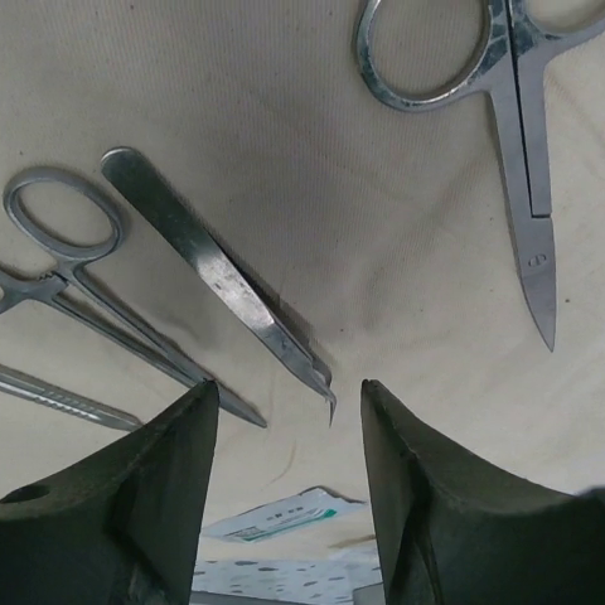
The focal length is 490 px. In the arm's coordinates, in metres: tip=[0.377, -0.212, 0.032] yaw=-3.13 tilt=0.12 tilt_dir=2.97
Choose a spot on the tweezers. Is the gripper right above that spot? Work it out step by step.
Tweezers: at (213, 270)
Going straight down, the gripper lands at: (287, 359)
Error right in the image: about -0.018 m
Error up in the image: about 0.038 m
Image right, in the arm's axes = (cos(yaw), sin(yaw)) = (cos(-3.13), sin(-3.13)) = (-1.000, -0.012)
Image up, in the arm's axes = (-sin(yaw), cos(yaw)) = (0.012, -1.000)
Move = error right * image right + error up * image up = -0.018 * (-1.000, -0.012) + 0.038 * (0.012, -1.000) = (0.018, -0.038) m
Goal = tip + move = (0.377, -0.212) + (0.018, -0.038) = (0.395, -0.250) m
Distance to move = sqrt(0.018^2 + (-0.038)^2) = 0.042 m
Lined up (within 0.02 m)? 0.042 >= 0.02, so no
